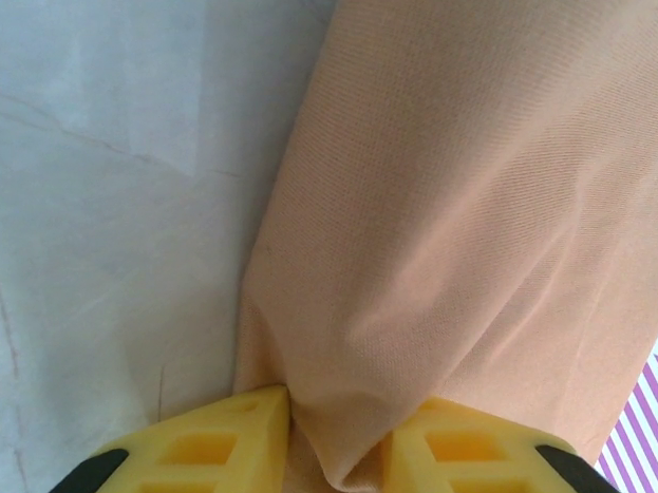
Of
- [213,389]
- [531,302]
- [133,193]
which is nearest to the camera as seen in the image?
[133,193]

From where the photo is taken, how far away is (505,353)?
0.110 m

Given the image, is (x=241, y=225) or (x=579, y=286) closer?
(x=241, y=225)

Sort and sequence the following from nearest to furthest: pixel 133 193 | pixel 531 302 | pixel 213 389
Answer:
pixel 133 193, pixel 213 389, pixel 531 302

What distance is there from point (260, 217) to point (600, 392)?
0.153 metres

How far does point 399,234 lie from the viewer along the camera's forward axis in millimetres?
55

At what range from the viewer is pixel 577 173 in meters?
0.081

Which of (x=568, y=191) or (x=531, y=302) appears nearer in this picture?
(x=568, y=191)

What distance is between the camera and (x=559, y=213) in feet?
0.267

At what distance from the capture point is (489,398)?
4.59 inches

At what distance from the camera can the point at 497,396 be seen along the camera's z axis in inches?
4.66

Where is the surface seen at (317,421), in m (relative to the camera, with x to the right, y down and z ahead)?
(-0.002, 0.031, 0.073)

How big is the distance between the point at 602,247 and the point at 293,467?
3.80 inches

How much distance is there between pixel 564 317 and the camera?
119 millimetres

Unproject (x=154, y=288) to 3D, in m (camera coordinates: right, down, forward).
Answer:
(-0.027, 0.007, 0.064)

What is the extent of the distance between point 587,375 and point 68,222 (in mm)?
164

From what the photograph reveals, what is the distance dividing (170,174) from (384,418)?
0.052m

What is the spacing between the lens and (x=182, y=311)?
2.71 inches

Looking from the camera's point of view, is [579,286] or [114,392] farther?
[579,286]

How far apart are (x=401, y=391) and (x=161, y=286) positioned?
1.67 inches

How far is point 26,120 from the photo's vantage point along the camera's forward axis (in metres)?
0.047

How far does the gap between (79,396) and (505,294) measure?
7.6cm

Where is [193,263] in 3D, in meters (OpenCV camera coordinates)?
(-0.022, 0.003, 0.066)
